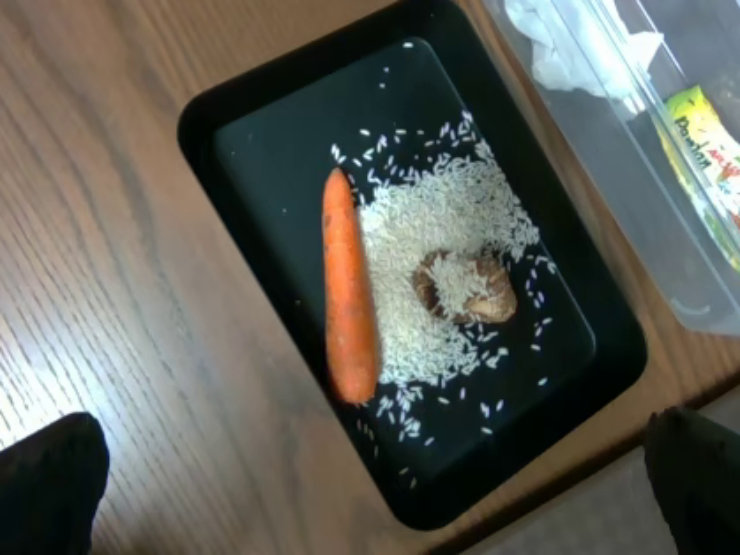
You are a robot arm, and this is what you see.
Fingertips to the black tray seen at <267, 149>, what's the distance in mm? Roughly 277 mm
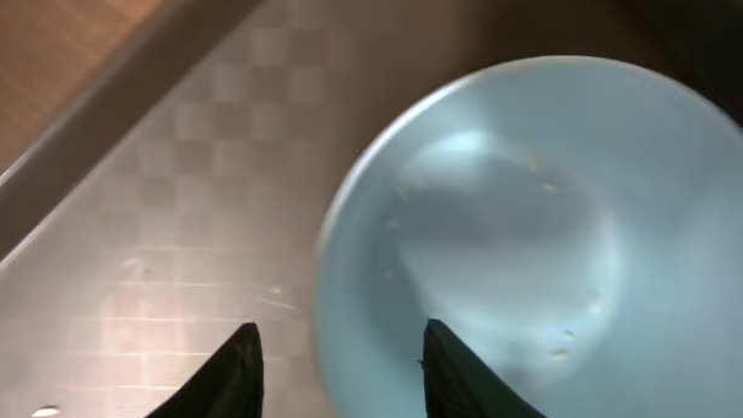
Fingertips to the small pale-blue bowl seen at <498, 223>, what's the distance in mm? Roughly 73 mm
